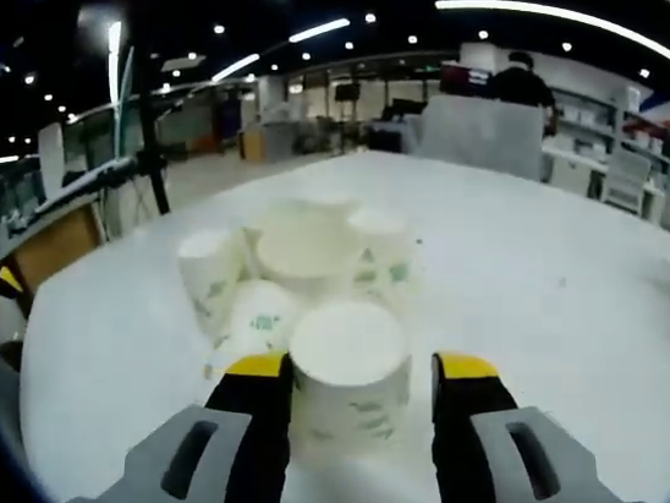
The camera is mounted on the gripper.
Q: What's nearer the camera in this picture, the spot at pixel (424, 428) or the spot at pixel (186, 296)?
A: spot at pixel (424, 428)
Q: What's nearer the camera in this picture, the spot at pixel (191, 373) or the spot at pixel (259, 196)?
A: spot at pixel (191, 373)
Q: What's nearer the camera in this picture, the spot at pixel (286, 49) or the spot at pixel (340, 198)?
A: spot at pixel (340, 198)
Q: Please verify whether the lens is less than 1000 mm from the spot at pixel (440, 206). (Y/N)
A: Y
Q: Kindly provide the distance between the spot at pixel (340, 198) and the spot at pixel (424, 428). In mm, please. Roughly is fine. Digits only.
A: 218
